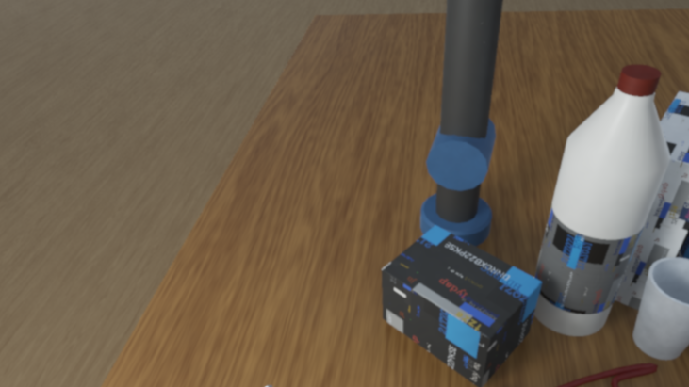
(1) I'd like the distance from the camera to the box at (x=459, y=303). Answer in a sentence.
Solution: Seen from the camera, the box at (x=459, y=303) lies at a depth of 0.546 m.
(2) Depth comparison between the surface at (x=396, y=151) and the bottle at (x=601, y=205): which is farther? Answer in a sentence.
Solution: Measured from the camera, the farther of the surface at (x=396, y=151) and the bottle at (x=601, y=205) is the surface at (x=396, y=151).
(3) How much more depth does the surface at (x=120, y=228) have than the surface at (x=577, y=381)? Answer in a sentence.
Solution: Along the depth axis, the surface at (x=120, y=228) lies beyond the surface at (x=577, y=381) by 1.339 m.
